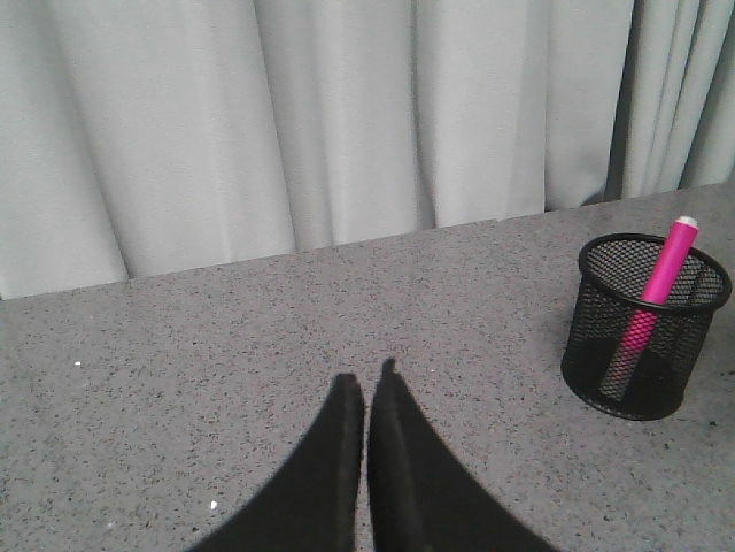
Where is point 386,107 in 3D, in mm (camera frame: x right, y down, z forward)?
(17, -136, 529)

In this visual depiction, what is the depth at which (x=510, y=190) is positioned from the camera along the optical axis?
60.6cm

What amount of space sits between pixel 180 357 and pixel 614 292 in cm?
31.6

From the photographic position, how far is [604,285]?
346mm

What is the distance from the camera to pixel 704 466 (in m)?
0.351

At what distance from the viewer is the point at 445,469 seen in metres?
0.078

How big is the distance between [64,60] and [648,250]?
463mm

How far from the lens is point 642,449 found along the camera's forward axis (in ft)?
1.193

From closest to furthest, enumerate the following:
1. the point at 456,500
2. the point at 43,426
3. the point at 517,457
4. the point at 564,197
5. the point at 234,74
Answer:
the point at 456,500
the point at 517,457
the point at 43,426
the point at 234,74
the point at 564,197

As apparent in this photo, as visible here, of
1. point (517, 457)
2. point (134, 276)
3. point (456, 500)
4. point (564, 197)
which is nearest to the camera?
point (456, 500)

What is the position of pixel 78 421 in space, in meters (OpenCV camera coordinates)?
(-0.198, 0.115, 0.392)

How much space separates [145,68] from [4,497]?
0.323 m

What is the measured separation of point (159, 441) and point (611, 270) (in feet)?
1.081

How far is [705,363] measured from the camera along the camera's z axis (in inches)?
16.79

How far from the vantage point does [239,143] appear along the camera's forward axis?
0.485 m

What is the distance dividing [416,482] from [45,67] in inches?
18.63

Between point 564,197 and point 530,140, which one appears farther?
point 564,197

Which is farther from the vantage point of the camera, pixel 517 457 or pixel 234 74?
pixel 234 74

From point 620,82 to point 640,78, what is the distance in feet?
0.065

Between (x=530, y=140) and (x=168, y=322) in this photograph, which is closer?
(x=168, y=322)

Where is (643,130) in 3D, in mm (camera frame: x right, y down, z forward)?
(306, -136, 635)

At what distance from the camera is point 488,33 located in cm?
50.8

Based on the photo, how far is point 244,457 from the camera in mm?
365
